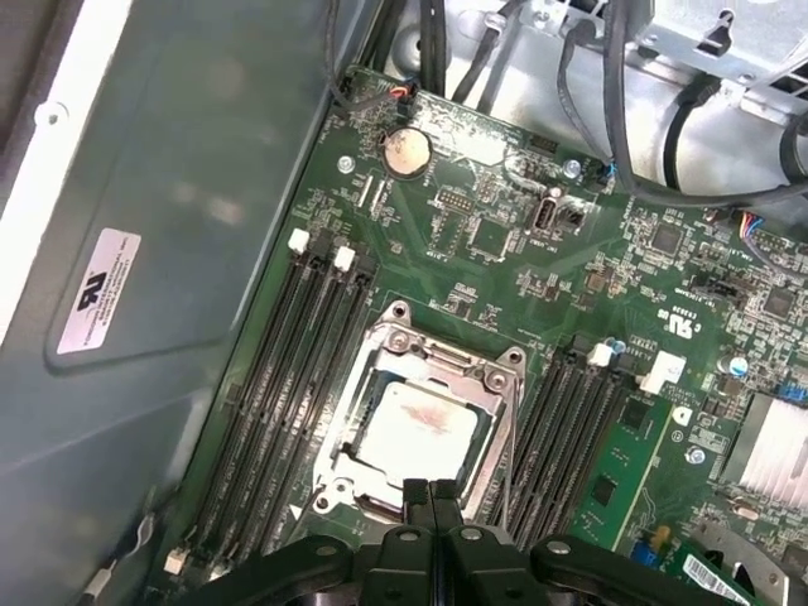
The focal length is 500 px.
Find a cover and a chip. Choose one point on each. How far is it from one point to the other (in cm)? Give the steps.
Cover: at (442, 357), depth ≈ 21.9 cm
Chip: at (417, 429), depth ≈ 21.7 cm
Gap across the image ≈ 3.3 cm
Depth gap = 21.9 - 21.7 = 0.2 cm
Total distance = √(gap across the image² + depth gap²) = √(3.3² + 0.2²) = 3.3 cm
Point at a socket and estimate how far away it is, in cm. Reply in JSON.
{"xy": [338, 453], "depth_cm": 21.9}
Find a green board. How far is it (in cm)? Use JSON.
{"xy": [505, 240], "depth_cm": 22.4}
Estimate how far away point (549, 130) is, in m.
0.236
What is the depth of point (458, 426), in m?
0.217
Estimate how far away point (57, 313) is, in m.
0.104
